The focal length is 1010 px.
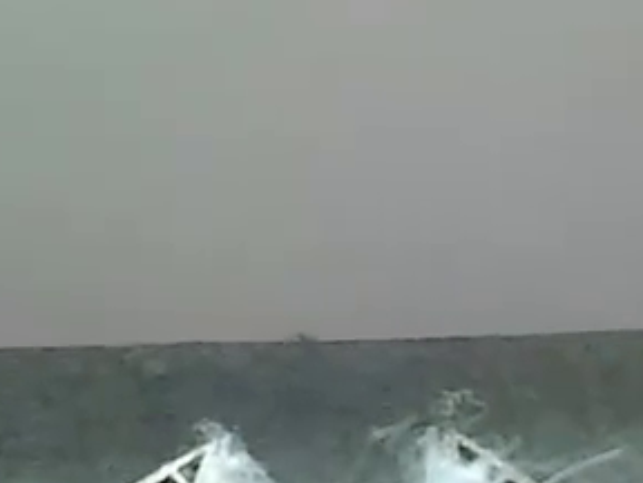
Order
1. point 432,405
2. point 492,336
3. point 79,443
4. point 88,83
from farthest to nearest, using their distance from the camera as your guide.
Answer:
point 492,336, point 432,405, point 88,83, point 79,443

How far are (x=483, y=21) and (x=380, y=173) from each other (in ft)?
0.290

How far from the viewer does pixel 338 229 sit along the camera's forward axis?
522mm

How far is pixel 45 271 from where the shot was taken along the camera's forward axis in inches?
18.71

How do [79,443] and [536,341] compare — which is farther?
[536,341]

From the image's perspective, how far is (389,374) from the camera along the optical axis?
0.512 meters

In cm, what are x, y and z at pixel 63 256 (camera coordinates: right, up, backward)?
(-12.3, -0.7, -47.6)

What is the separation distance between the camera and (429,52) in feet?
1.649

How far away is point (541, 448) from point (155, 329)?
0.647ft

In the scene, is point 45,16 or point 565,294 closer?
point 45,16

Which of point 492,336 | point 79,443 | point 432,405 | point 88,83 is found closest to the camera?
point 79,443

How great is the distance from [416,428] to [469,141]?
0.155m

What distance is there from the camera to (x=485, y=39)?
1.674 ft

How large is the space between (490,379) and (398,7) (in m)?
0.192

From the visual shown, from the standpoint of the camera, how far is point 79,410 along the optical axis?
437mm

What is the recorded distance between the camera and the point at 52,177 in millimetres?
461

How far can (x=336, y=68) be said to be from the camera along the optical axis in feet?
1.604

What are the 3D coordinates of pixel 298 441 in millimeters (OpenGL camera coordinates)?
(-10, -88, -438)

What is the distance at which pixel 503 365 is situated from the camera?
21.30 inches

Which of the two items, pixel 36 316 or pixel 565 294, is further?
pixel 565 294

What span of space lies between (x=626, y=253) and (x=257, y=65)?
0.254m

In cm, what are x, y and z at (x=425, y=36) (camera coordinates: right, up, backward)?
(5.0, 9.8, -49.9)

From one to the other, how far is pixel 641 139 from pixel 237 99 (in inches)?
9.14
